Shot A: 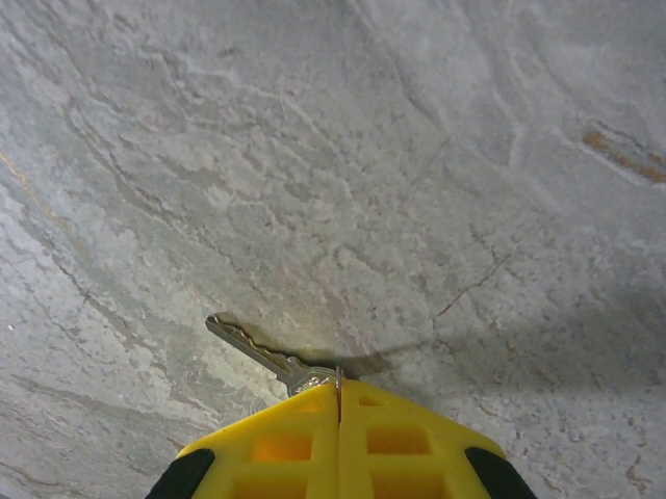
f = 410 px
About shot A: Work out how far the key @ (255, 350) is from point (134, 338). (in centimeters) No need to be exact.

3 cm.

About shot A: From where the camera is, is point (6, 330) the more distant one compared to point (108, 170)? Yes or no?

Yes.

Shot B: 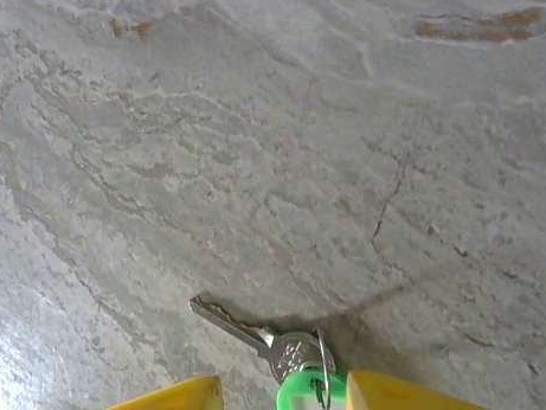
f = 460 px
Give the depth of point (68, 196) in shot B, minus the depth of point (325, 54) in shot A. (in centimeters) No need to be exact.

6 cm.

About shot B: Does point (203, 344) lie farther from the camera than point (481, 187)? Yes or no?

Yes.

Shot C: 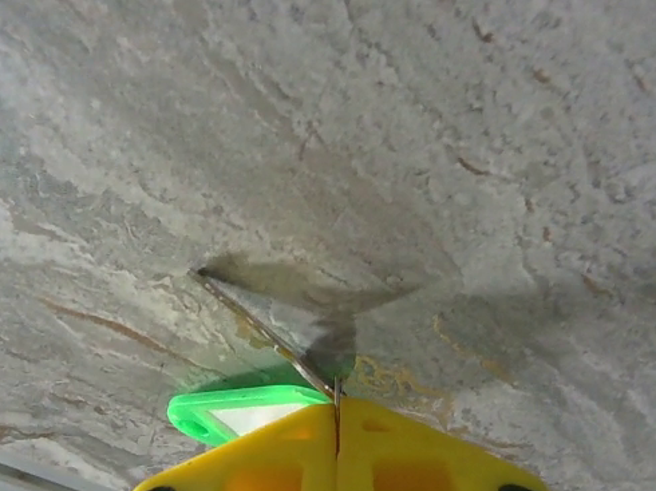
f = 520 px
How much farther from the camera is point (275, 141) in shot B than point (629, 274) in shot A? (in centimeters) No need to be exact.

3 cm.

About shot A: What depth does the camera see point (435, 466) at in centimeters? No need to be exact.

6 cm.

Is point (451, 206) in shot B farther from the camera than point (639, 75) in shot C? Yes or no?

Yes.

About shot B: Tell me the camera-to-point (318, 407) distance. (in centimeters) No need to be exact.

12 cm.

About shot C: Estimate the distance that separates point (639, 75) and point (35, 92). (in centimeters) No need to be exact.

9 cm.

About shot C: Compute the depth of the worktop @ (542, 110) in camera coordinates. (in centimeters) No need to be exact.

8 cm.

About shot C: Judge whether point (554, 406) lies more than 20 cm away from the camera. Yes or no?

No.

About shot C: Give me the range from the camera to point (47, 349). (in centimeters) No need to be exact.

12 cm.

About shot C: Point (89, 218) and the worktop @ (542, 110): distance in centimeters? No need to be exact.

8 cm.

